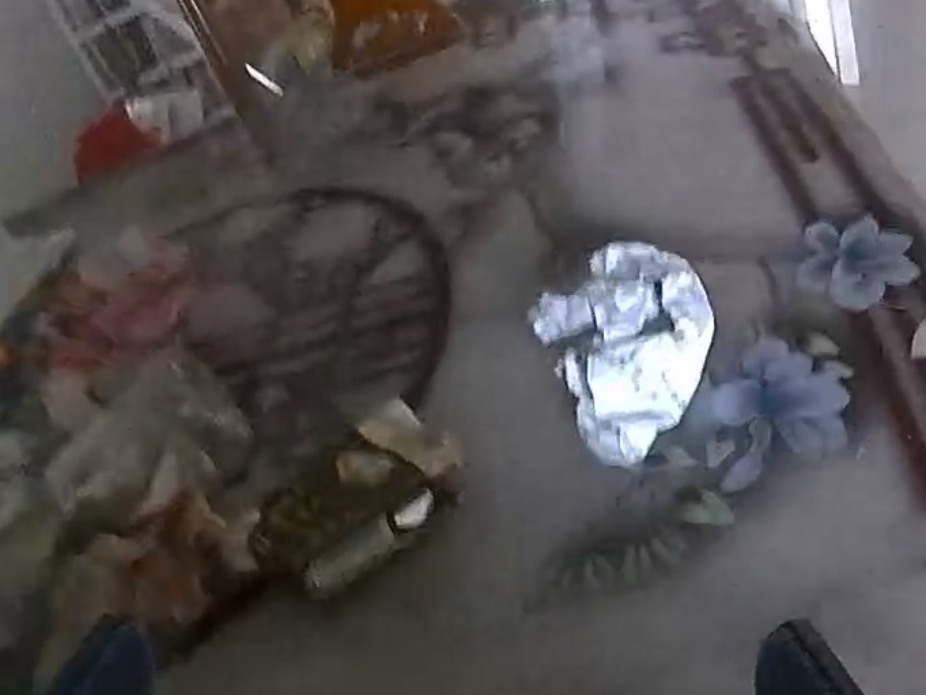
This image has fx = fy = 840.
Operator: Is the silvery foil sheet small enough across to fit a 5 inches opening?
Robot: yes
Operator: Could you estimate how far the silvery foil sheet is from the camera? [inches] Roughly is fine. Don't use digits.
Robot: twelve inches
